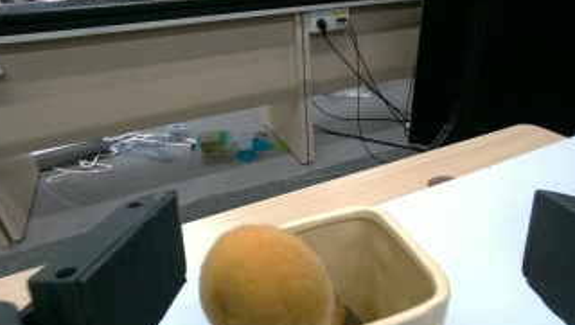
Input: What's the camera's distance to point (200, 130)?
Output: 7.8 ft
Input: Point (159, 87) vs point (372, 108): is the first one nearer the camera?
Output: yep
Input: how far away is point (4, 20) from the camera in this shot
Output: 2.8 ft
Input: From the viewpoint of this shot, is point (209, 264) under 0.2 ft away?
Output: nope
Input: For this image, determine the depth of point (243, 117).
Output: 8.2 ft
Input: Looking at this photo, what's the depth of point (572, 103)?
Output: 3.0 ft
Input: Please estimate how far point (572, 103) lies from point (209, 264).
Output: 3.6 ft
